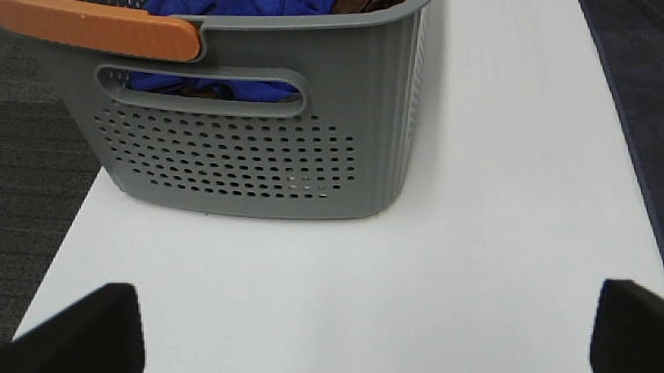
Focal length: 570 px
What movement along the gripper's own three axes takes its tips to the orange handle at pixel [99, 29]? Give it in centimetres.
left 13.5 centimetres, up 3.6 centimetres, forward 20.1 centimetres

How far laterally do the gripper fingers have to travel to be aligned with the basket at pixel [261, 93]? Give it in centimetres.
left 7.8 centimetres

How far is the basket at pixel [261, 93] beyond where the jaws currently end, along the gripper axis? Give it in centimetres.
approx. 33.1 centimetres

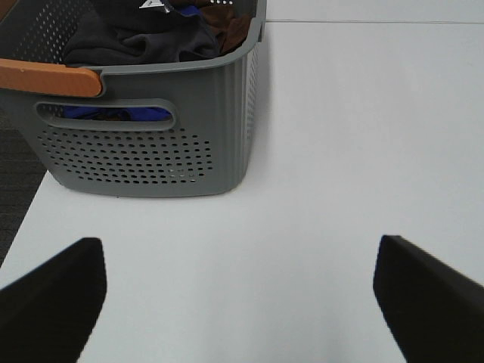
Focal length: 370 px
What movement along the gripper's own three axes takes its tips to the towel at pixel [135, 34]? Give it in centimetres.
left 11.5 centimetres, up 6.0 centimetres, forward 35.6 centimetres

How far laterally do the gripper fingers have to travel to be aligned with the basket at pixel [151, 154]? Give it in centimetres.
left 8.5 centimetres

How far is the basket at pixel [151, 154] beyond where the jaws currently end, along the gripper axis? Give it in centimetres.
approx. 24.9 centimetres

